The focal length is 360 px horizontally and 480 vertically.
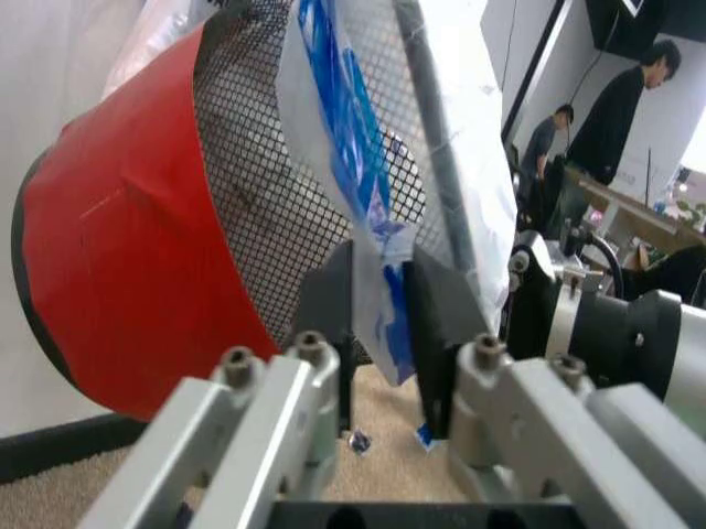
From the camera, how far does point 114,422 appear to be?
1.614 feet

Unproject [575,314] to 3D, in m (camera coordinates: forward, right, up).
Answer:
(0.228, 0.143, -0.022)

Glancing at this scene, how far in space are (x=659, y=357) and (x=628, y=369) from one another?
19mm

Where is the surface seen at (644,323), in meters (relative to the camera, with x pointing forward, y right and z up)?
(0.216, 0.179, -0.025)

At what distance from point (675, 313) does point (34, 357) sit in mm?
585

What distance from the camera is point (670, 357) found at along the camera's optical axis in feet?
0.681

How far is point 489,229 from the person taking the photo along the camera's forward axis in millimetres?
159

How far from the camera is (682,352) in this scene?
0.673 feet

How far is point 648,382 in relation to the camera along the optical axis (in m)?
0.214

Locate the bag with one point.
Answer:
(382, 299)

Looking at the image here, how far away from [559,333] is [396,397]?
738 millimetres

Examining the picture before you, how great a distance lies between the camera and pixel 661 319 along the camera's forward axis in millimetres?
214

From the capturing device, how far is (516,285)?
0.244 m

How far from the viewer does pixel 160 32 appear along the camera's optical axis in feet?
1.043
